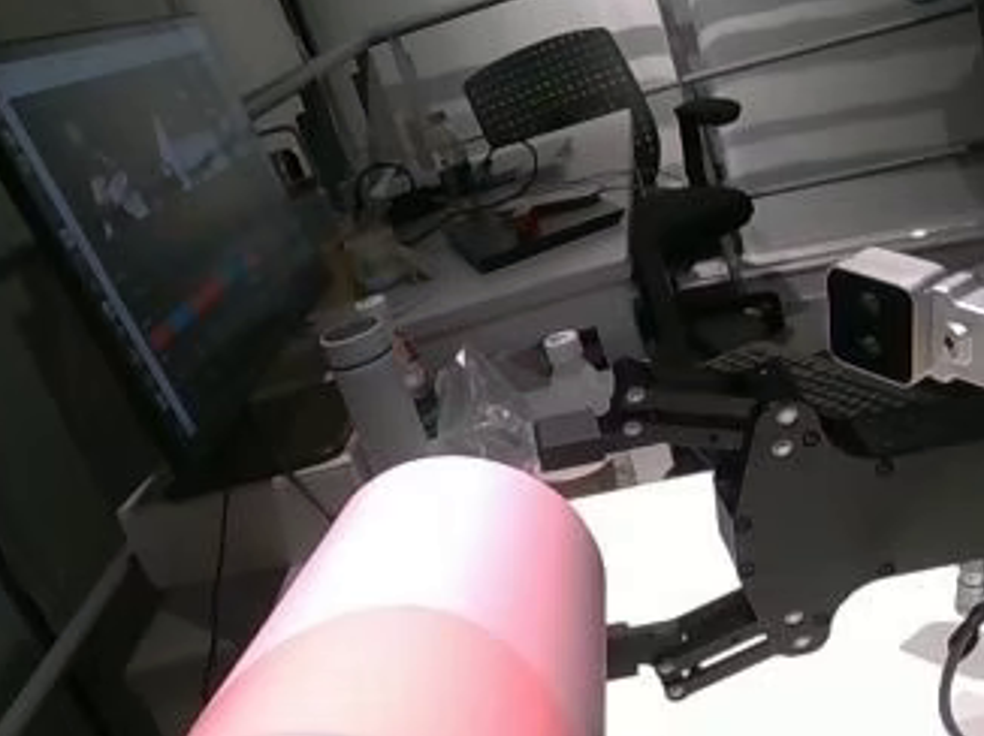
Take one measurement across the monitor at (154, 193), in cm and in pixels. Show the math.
Actual size ~ 35.3 cm
Endpoints: (62, 36), (259, 372)
Apparent size = sqrt((259 - 62)**2 + (372 - 36)**2) = 389 px
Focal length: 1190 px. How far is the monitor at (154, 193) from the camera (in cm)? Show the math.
Depth = focal length * actual size / apparent size = 1190 * 35.3 / 389 = 108.0 cm
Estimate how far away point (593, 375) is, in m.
1.075
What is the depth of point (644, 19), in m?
3.200
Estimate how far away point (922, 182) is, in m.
3.212
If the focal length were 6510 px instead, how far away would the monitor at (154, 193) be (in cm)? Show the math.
Depth = focal length * actual size / apparent size = 6510 * 35.3 / 389 = 590.8 cm
